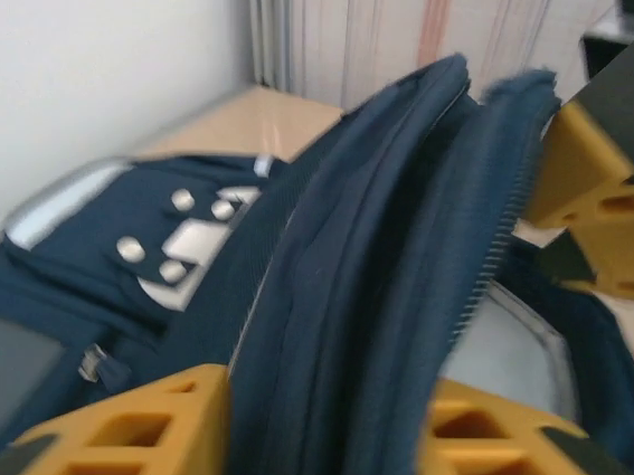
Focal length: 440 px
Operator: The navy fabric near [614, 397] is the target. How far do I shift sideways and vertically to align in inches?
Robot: right 6.3 inches, then down 4.0 inches
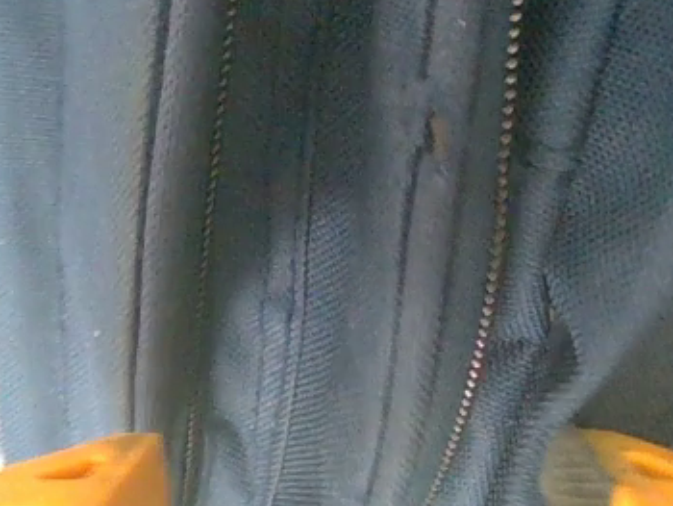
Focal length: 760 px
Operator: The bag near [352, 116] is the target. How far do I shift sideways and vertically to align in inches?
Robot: left 0.1 inches, then up 1.5 inches
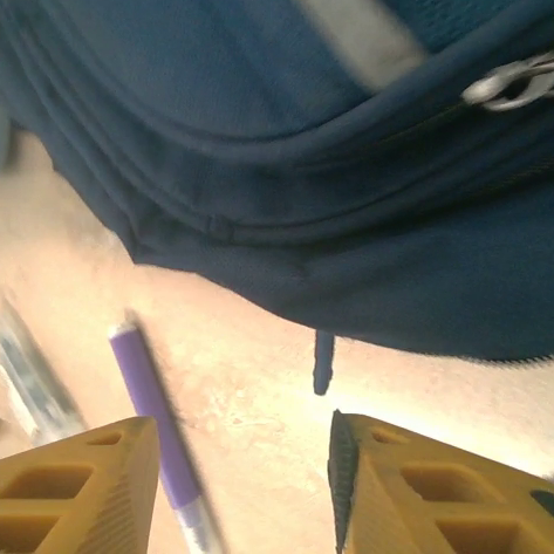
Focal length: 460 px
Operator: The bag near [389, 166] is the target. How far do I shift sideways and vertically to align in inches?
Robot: right 1.1 inches, then up 1.9 inches
